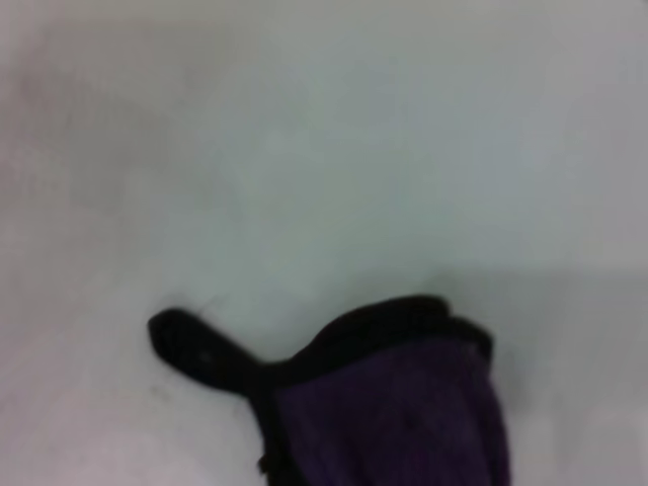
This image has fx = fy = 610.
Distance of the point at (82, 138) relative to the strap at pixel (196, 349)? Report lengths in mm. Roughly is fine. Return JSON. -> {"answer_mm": 92}
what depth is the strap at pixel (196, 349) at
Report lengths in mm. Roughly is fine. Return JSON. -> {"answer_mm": 210}
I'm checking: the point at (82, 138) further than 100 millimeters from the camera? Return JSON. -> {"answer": true}
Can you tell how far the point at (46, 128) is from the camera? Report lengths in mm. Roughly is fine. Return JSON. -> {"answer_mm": 230}
